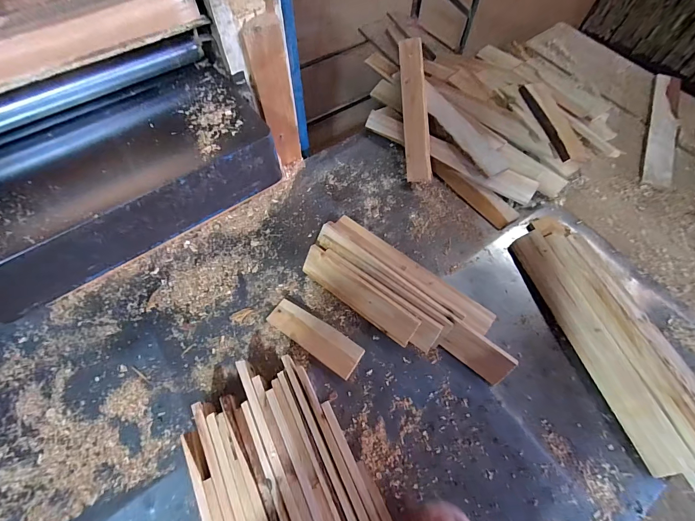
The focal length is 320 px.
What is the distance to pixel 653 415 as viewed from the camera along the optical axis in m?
0.57

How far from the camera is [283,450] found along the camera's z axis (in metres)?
0.52

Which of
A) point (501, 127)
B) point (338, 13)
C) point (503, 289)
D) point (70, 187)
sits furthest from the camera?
point (338, 13)

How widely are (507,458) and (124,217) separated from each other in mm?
763

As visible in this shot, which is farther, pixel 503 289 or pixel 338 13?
pixel 338 13

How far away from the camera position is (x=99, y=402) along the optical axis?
1.970ft

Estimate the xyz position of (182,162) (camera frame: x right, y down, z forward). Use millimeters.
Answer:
(-271, -162, 531)

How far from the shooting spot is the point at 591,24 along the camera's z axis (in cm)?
196.8

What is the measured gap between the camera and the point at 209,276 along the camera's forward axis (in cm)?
72.5

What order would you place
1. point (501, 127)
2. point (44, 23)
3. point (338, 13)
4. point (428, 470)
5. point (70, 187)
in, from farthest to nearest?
point (338, 13), point (501, 127), point (428, 470), point (70, 187), point (44, 23)

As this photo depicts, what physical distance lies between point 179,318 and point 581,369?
0.82 metres

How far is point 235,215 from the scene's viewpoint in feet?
2.61

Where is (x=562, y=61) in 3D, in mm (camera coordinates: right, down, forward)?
(710, -658, 1068)

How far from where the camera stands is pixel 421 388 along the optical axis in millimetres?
626

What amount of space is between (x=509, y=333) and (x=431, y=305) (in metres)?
0.19

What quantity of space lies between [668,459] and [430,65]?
112.4 centimetres

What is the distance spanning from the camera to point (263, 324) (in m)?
0.68

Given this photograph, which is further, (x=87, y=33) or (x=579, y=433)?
(x=579, y=433)

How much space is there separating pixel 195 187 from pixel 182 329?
302 millimetres

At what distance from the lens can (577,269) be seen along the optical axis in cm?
69.4

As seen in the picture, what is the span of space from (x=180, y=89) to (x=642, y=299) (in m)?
1.04

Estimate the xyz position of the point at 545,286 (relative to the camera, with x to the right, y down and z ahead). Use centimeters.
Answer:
(43.1, 5.6, 70.5)

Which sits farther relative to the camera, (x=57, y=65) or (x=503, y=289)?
(x=503, y=289)
